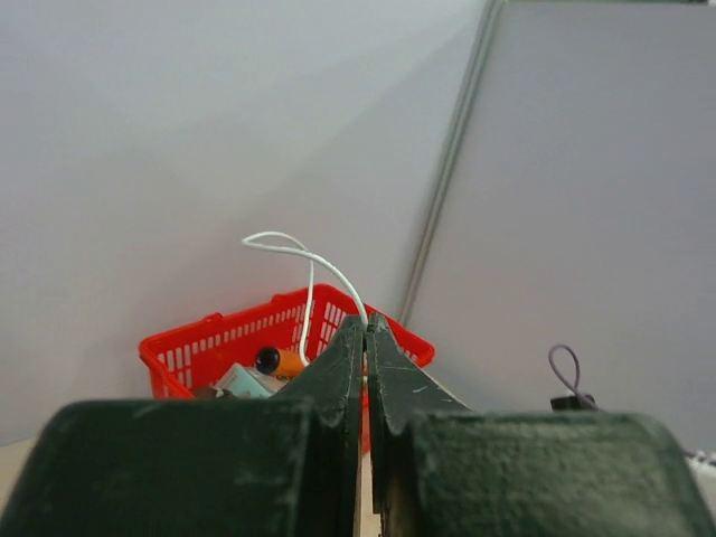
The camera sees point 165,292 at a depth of 31.9 in.
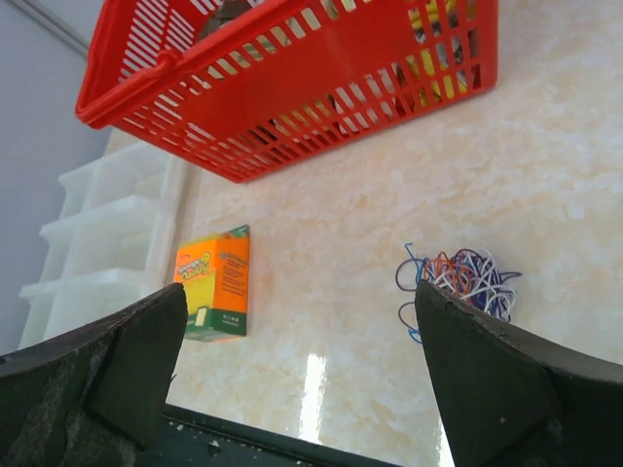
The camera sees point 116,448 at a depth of 3.6 in.
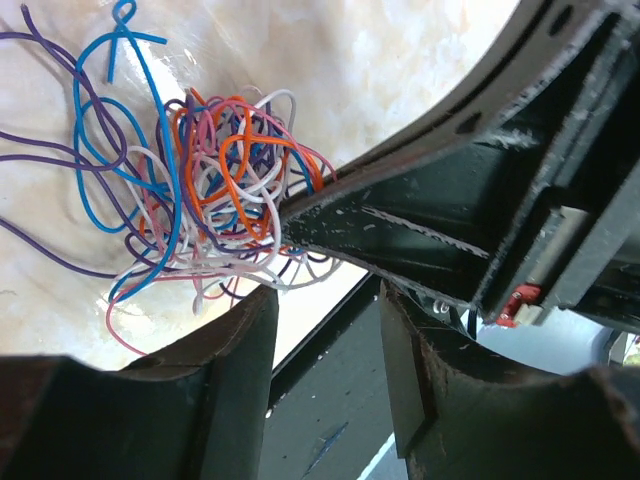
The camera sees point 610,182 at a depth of 4.0 in.
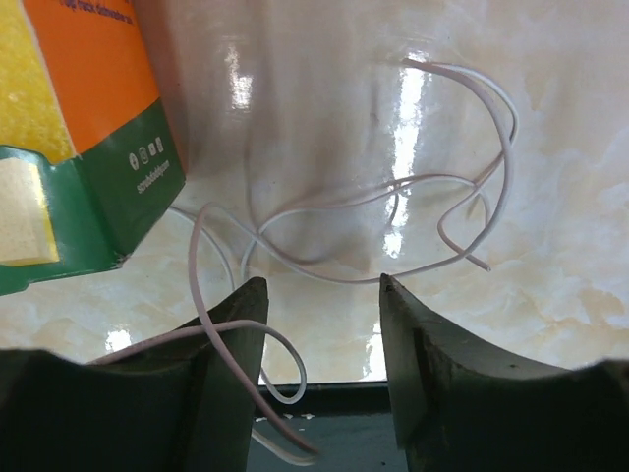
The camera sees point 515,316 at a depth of 7.2 in.
